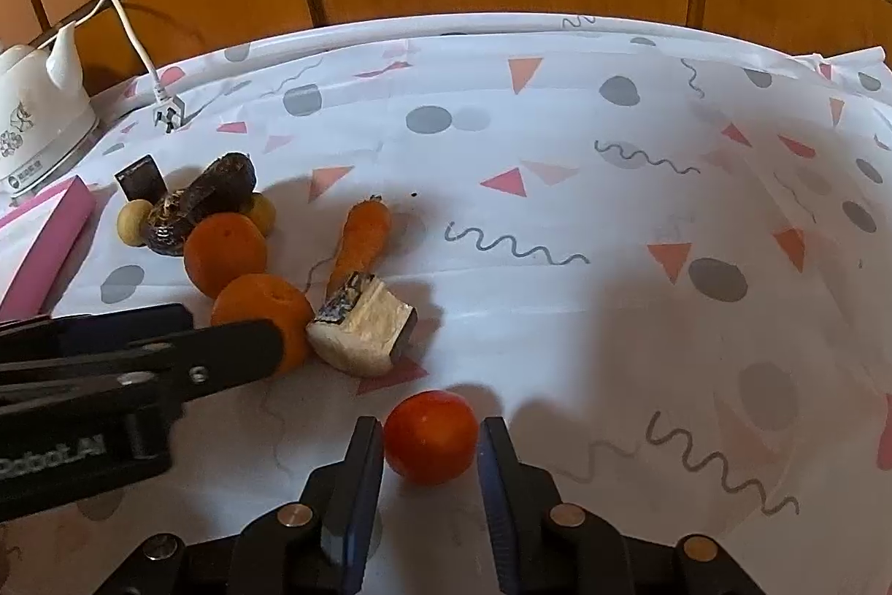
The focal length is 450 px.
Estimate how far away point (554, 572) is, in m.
0.066
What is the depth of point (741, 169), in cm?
22.7
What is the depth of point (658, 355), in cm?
15.8
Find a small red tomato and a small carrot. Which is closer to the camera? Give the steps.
Small red tomato: pixel (432, 431), depth ≈ 12.4 cm
Small carrot: pixel (367, 223), depth ≈ 20.1 cm
Compare the depths: 12.4 < 20.1
Answer: small red tomato
